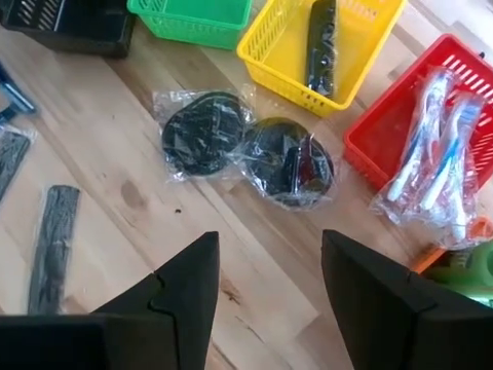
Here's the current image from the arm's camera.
With the gripper at the image centre, which of its sides is less likely to bump the red basket at (x=375, y=137), right or left?
Answer: left
Say the black basket at (x=76, y=26) is blown leftward. Does it drift toward the middle or the edge of the image?
Answer: the edge
Pushed sideways the short way to the frame's border, which border does the black basket at (x=76, y=26) hit, right or left?
Answer: left
